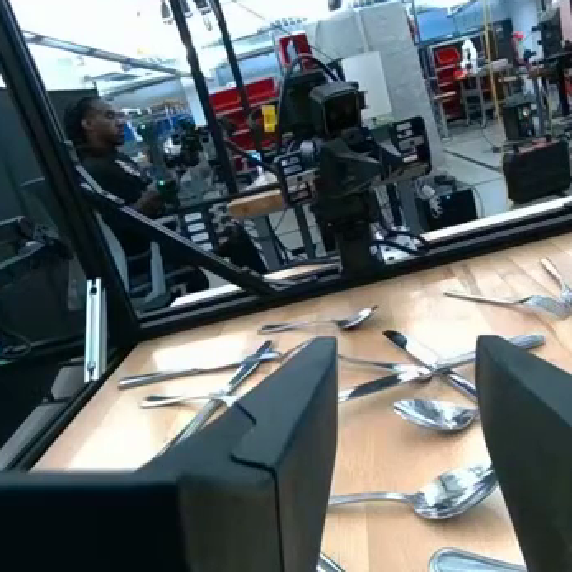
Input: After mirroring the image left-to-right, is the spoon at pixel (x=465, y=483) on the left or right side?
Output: left
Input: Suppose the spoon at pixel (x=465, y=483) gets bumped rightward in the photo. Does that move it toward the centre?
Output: no
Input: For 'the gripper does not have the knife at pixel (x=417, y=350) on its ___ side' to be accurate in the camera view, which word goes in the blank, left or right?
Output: left
